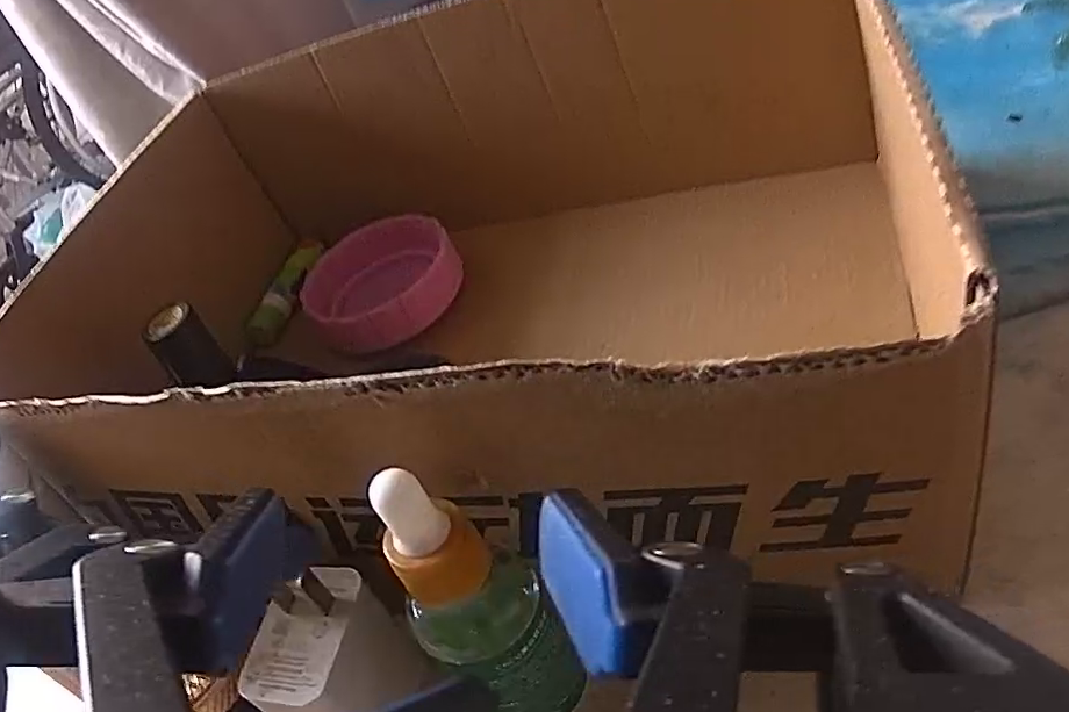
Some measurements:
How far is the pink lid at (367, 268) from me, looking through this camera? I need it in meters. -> 0.428 m
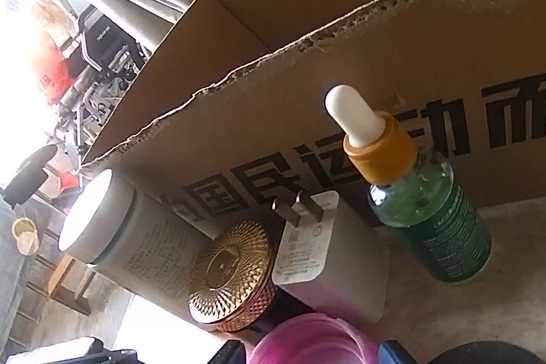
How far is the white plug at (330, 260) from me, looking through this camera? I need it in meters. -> 0.179 m
